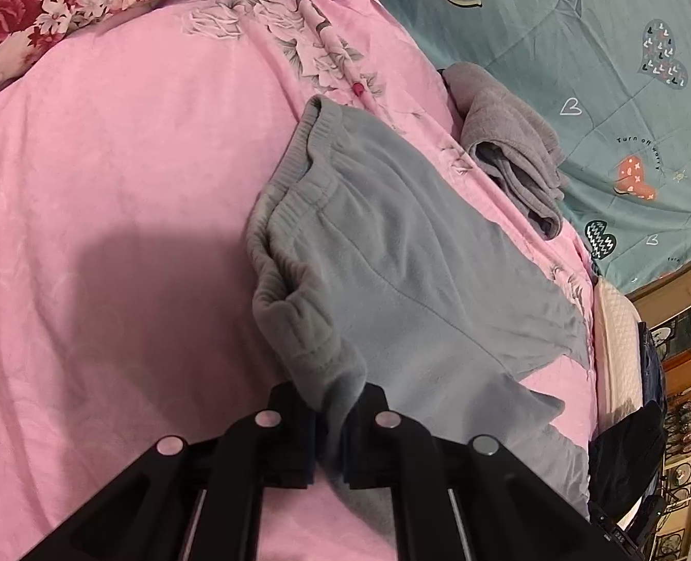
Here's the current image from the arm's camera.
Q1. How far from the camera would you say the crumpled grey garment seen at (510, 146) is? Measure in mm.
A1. About 303 millimetres

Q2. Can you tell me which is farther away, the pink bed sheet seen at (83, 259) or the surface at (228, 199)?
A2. The surface at (228, 199)

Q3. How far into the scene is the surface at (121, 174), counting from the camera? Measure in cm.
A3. About 11.7 centimetres

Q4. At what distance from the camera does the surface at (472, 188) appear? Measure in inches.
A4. About 13.2 inches

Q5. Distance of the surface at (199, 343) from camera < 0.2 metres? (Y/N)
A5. Y

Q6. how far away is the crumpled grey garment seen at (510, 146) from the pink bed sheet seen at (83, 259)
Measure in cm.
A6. About 38.9 centimetres

